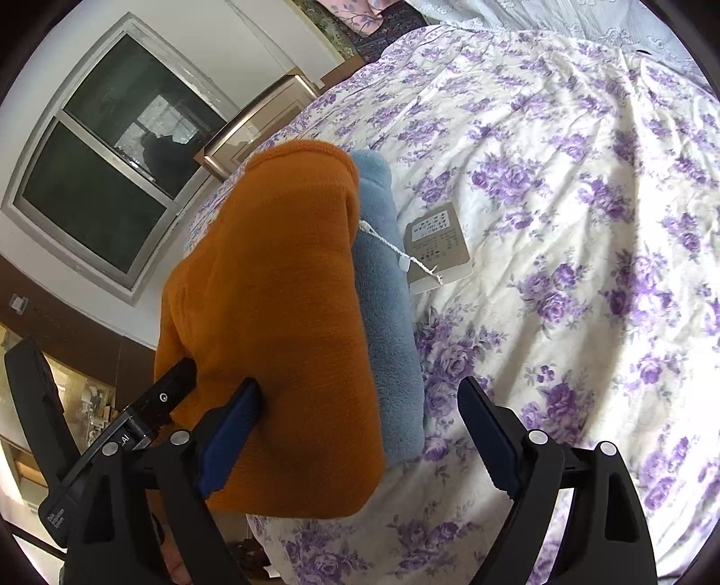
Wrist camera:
What's the range from the camera to the surface at <443, 149> (centimetres)? Number only.
Answer: 25.7
Judging from the image, how far is the surface at <397, 543> from the surface at <413, 74> (centimetres)? Number only.
Answer: 70.7
How distant is the surface at <443, 149> from the surface at <230, 120> (centimetres)? Number only.
Answer: 122.0
i need the depth for the surface at <413, 74>
In centimetres, please. Number only.
Answer: 42.3
